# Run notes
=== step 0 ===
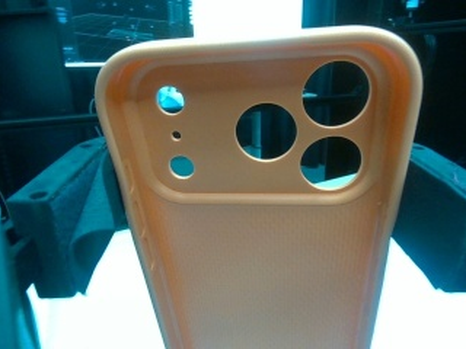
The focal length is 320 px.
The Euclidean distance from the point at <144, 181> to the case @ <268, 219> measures 37mm.
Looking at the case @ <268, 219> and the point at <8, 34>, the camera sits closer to the case @ <268, 219>.
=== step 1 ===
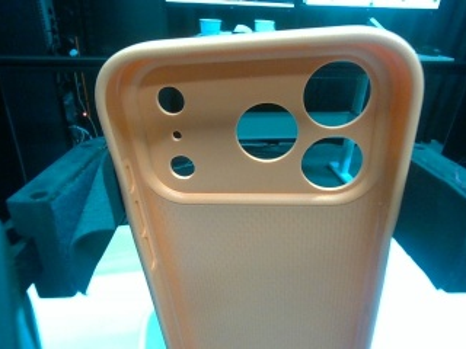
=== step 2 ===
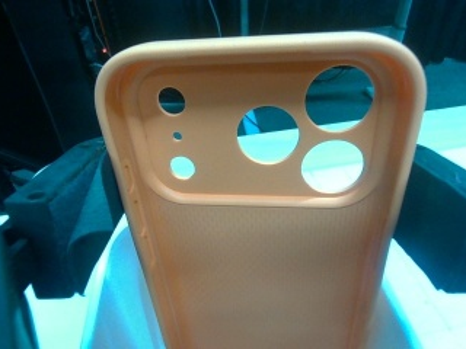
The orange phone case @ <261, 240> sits 93mm from the camera.
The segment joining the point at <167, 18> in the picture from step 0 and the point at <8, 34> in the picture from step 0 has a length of 658mm.
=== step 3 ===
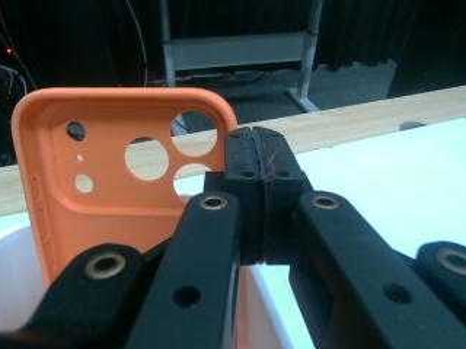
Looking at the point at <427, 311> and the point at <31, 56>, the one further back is the point at <31, 56>.
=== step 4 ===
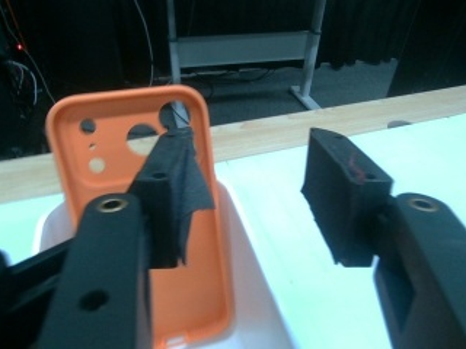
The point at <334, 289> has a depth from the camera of 231mm.
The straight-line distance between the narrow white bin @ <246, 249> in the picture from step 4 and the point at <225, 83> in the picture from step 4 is 1967mm.
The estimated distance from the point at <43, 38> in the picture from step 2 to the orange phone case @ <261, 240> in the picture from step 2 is 1240mm.
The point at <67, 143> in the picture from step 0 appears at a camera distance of 1500mm.
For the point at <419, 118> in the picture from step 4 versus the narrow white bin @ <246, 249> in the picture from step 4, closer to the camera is the narrow white bin @ <246, 249> in the picture from step 4.
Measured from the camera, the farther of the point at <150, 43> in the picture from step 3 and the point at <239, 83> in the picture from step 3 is the point at <239, 83> in the picture from step 3.
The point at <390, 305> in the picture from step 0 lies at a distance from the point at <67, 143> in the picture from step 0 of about 1535mm.
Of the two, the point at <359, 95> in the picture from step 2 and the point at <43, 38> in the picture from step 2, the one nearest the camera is the point at <43, 38> in the picture from step 2.
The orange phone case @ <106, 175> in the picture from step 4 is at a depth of 163mm.
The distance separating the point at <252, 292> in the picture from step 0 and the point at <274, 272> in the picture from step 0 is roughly 11mm.
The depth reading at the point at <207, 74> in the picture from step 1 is 78mm.
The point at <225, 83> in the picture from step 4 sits 2030mm from the camera.
